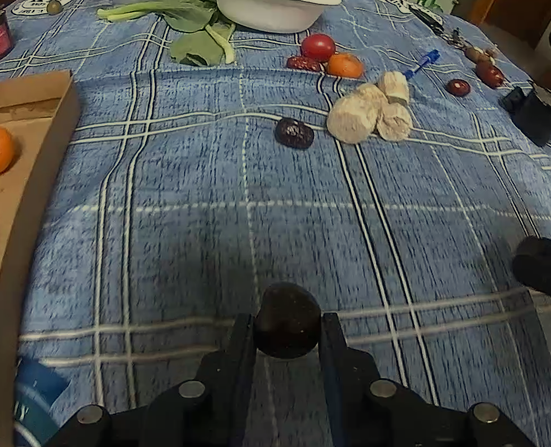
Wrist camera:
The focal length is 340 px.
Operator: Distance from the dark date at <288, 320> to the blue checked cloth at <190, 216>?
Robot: ~10.1 centimeters
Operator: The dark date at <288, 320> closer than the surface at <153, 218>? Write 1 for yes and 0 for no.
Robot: 1
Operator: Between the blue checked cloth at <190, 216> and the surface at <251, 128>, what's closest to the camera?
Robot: The blue checked cloth at <190, 216> is closer.
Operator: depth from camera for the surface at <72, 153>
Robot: The camera is 20.5 centimeters from the surface at <72, 153>.
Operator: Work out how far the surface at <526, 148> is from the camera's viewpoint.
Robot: Approximately 29.1 centimeters.
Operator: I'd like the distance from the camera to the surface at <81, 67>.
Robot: It's about 26.3 centimeters away.
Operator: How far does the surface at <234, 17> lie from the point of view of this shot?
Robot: That's 30.8 centimeters.
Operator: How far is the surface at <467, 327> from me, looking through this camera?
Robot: That's 17.3 centimeters.
